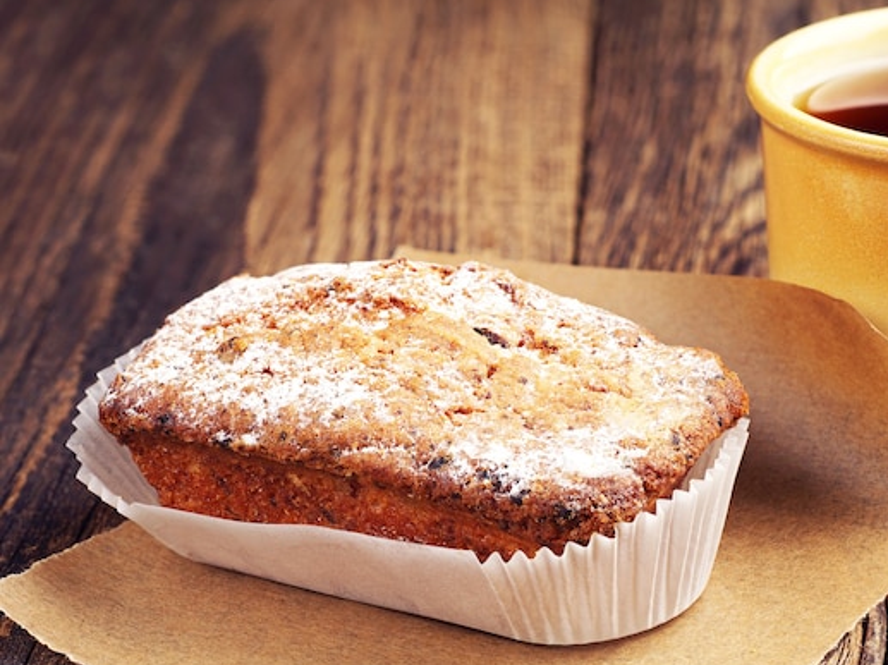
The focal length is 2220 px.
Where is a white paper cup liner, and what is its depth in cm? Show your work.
Pixel: (438, 573)
Opposite edges: (78, 475), (706, 578)
Size in the image = sqrt((706 - 78)^2 + (578 - 475)^2) = 636 px
Physical size: about 10.2 cm
Distance from the camera = focal length * physical size / size in the image = 2220 * 10.2 / 636 = 35.6 cm
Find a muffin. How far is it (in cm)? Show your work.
Pixel: (414, 409)
Opposite edges: (110, 394), (744, 414)
Size in the image = sqrt((744 - 110)^2 + (414 - 394)^2) = 634 px
Physical size: about 10.4 cm
Distance from the camera = focal length * physical size / size in the image = 2220 * 10.4 / 634 = 36.4 cm
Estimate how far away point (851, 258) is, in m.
0.394
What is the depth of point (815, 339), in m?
0.403
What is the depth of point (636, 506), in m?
0.346
